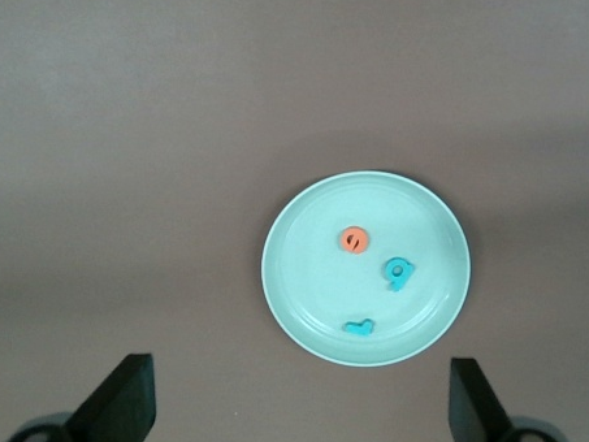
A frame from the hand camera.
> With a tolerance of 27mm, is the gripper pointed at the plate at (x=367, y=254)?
nope
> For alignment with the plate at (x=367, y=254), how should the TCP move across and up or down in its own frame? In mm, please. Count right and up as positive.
41, -46
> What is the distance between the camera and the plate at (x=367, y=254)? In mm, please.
497
